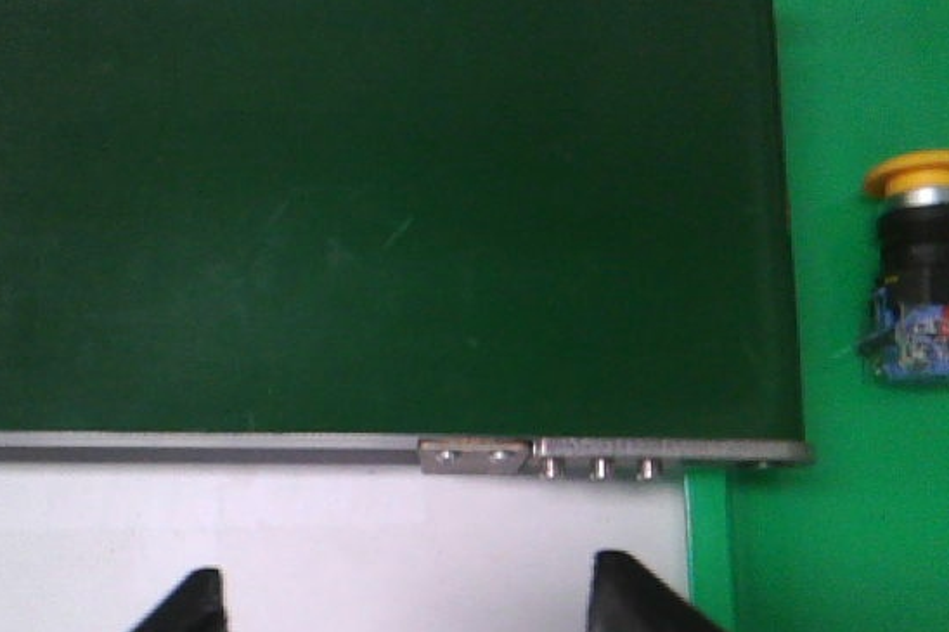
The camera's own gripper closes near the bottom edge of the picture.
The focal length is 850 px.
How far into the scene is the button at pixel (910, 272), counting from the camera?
Somewhere near 28.3 cm.
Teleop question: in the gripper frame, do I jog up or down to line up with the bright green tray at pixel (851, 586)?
In the gripper's own frame, the vertical direction toward the bright green tray at pixel (851, 586) is down.
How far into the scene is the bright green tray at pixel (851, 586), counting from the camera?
Somewhere near 27.2 cm.
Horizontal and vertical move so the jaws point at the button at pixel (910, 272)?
16.6 cm right and 0.9 cm up, roughly.
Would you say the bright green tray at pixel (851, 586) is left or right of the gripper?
For the bright green tray at pixel (851, 586), it's right.
